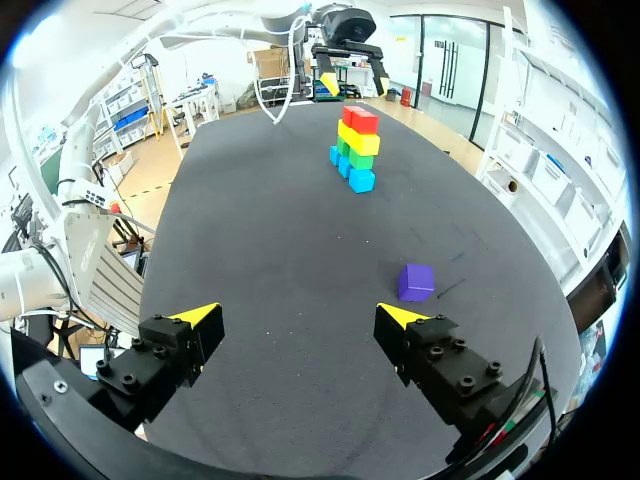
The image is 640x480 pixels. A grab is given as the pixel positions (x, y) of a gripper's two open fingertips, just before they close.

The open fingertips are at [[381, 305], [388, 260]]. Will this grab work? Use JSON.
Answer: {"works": false, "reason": "misses"}

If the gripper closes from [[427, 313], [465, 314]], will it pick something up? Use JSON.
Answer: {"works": false, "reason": "misses"}

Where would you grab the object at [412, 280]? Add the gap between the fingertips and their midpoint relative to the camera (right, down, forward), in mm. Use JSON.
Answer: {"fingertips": [[381, 295], [438, 277]], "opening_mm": 78, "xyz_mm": [115, 58, 206]}

